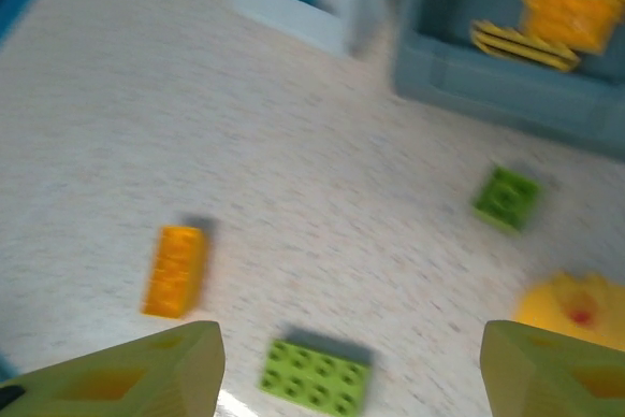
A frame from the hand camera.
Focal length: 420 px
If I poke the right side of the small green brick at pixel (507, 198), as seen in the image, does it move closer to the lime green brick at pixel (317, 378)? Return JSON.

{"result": "yes"}

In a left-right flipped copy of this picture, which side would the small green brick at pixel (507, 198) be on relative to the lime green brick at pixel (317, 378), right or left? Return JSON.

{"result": "left"}

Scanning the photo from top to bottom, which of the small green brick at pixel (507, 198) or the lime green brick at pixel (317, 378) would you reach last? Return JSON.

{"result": "the lime green brick"}

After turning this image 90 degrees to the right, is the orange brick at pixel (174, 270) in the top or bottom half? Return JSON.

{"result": "top"}

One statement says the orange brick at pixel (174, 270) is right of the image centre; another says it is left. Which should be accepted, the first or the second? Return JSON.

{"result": "the second"}

